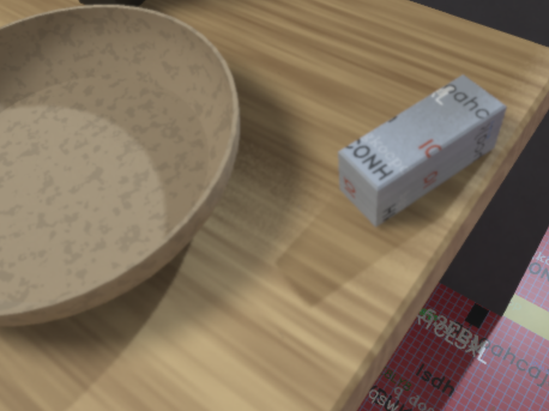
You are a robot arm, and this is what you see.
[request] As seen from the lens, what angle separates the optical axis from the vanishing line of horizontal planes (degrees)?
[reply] 56°
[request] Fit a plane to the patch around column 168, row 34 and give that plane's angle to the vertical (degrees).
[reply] 12°
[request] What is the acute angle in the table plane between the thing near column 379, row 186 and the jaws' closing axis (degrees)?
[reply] 34°
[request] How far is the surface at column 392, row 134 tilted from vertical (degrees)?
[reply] 90°
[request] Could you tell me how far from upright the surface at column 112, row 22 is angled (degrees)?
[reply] 10°
